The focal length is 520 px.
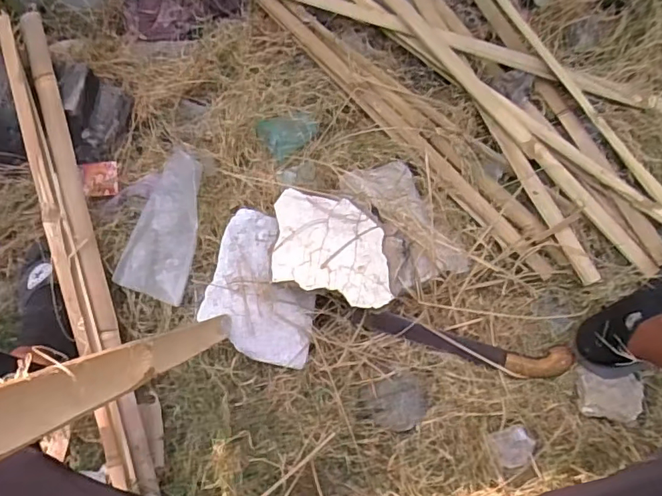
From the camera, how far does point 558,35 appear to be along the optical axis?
3.084ft

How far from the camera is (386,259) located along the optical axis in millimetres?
663

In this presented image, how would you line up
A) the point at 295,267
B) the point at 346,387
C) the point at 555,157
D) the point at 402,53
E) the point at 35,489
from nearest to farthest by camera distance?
the point at 35,489, the point at 295,267, the point at 346,387, the point at 555,157, the point at 402,53

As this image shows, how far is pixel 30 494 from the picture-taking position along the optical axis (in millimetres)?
345

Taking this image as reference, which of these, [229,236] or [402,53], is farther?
[402,53]

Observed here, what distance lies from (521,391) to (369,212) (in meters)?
0.333

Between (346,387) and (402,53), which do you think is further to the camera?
(402,53)

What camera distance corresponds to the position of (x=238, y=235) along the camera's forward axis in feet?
2.333

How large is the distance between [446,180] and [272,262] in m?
0.308

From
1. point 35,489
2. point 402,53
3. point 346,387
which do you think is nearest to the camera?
point 35,489

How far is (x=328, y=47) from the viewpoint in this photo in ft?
2.924

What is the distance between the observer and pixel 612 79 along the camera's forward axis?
89.2 centimetres

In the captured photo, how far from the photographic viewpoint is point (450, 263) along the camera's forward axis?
718 mm

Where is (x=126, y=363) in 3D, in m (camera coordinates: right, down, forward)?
(-0.136, 0.077, 0.344)

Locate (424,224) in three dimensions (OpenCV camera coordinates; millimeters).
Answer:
(127, -32, 697)

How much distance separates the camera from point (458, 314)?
2.450 ft

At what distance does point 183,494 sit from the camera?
69.0cm

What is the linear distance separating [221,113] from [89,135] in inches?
8.11

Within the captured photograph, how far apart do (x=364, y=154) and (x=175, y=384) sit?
0.437 metres

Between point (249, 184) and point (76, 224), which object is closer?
point (76, 224)

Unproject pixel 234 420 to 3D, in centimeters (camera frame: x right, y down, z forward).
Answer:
(-13.6, 24.4, 73.0)

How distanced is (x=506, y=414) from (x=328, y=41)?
66.1 centimetres

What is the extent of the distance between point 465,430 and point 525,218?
32.4 cm
